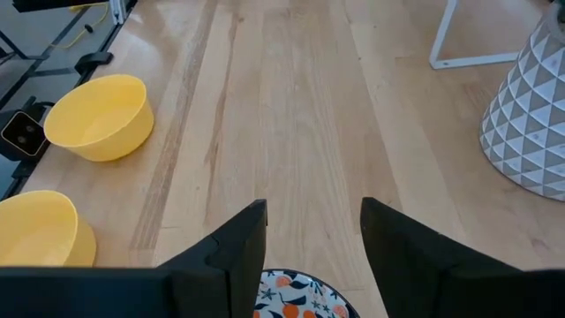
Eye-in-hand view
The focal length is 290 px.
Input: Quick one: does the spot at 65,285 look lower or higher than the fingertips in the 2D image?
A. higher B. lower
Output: B.
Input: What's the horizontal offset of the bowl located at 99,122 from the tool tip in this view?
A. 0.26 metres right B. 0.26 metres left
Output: B.
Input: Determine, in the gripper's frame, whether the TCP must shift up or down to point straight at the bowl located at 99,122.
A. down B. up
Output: A.
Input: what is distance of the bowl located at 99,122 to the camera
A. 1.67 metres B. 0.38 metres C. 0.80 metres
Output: B.
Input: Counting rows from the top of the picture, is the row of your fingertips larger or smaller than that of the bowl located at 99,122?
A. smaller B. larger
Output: B.
